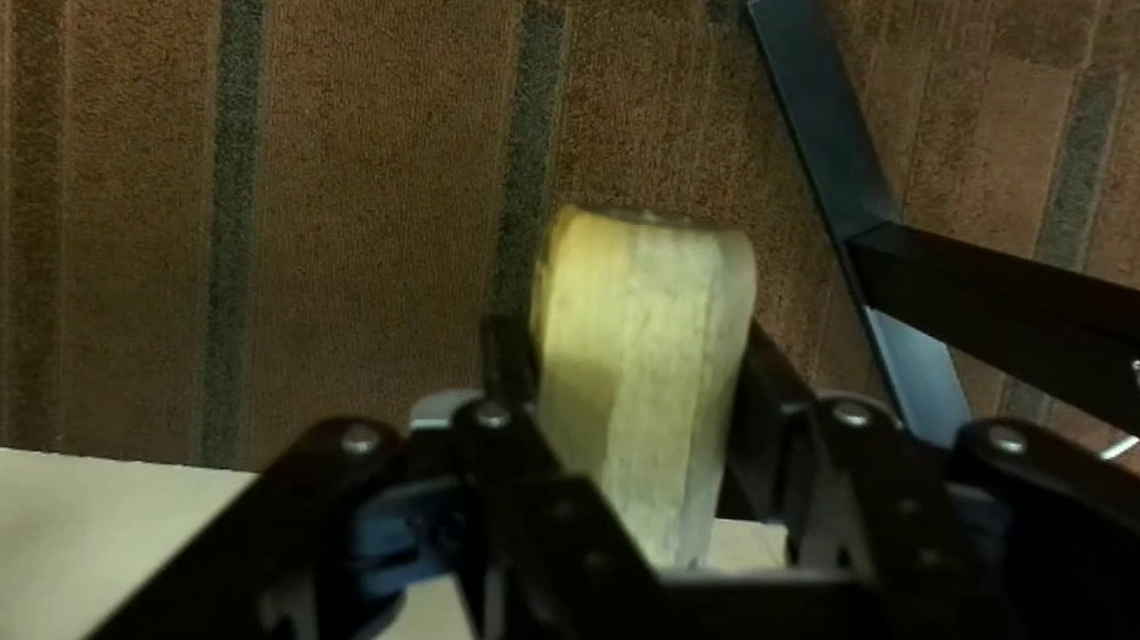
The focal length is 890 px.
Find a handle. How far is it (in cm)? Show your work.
Position in the image: (642, 310)
Edge pixels: (539, 368), (732, 405)
Span in the image = √((732 − 539)² + (405 − 368)²) = 197 px
Real span ≈ 3.2 cm
Distance from the camera = focal length × real span / span in the image = 890 × 3.2 / 197 = 14.5 cm
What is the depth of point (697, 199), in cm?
102.4
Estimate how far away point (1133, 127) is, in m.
1.011
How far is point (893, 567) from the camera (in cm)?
8.8
